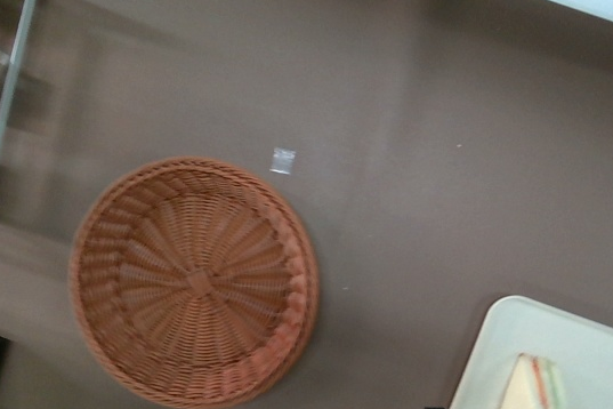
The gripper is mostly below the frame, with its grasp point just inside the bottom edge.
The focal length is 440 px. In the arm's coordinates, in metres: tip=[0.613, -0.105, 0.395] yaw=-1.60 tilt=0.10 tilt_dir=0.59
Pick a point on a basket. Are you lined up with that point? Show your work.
Basket: pixel (193, 281)
Going straight down, the gripper lands at: (331, 269)
Offset right in the picture ≈ -0.172 m
Offset up in the picture ≈ -0.012 m
Picture right, in the arm's axes = (cos(yaw), sin(yaw)) = (cos(-1.60), sin(-1.60)) = (-0.029, -1.000)
Picture up, in the arm's axes = (-sin(yaw), cos(yaw)) = (1.000, -0.029)
Move = offset right · picture right + offset up · picture up = -0.172 · (-0.029, -1.000) + (-0.012) · (1.000, -0.029) = (-0.007, 0.172) m
Goal = tip + move = (0.613, -0.105) + (-0.007, 0.172) = (0.606, 0.067) m
Distance to move = √((-0.007)² + 0.172²) = 0.172 m
Lined up (within 0.02 m)? 0.172 ≥ 0.02, so no
